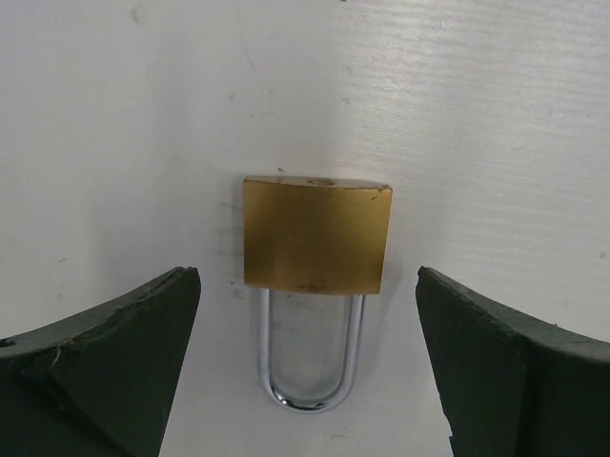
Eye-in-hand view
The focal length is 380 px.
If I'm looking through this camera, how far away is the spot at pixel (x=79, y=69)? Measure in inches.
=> 5.7
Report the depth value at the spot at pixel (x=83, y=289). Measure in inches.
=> 6.9
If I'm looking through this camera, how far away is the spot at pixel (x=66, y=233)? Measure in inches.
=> 6.6
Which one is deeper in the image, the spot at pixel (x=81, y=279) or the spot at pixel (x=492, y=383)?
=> spot at pixel (x=81, y=279)
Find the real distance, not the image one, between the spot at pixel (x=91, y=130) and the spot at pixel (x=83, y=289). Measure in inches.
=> 3.0
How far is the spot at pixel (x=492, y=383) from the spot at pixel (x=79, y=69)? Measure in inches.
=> 6.9
